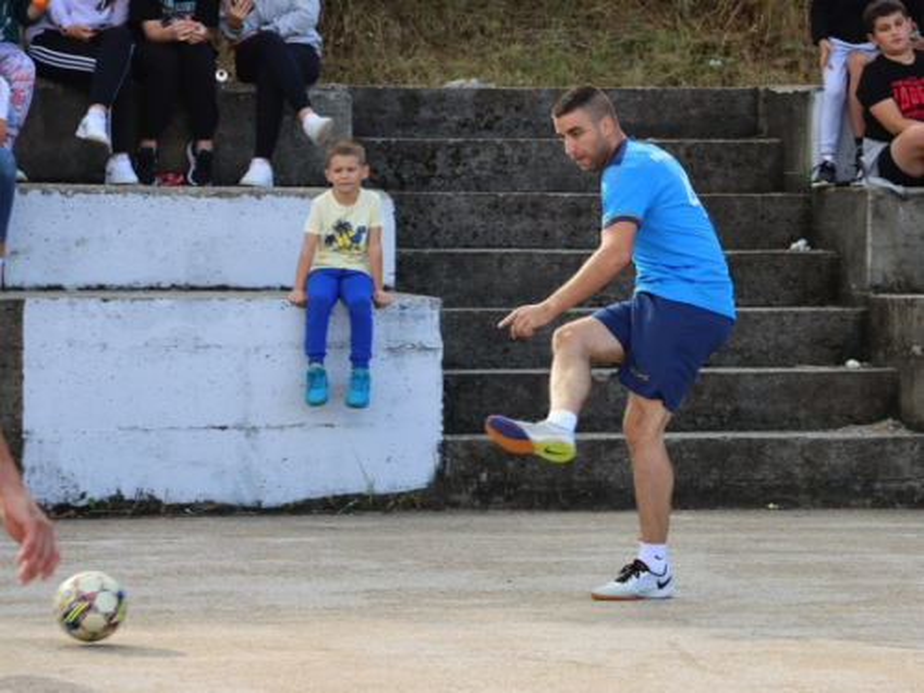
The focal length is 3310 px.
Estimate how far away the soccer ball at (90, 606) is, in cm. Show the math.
Edge pixels: (53, 606), (127, 606)
Real span ≈ 23.8 cm
Span in the image = 127 - 53 = 74 px
Distance = focal length · real span / span in the image = 3310 · 23.8 / 74 = 1064.6 cm
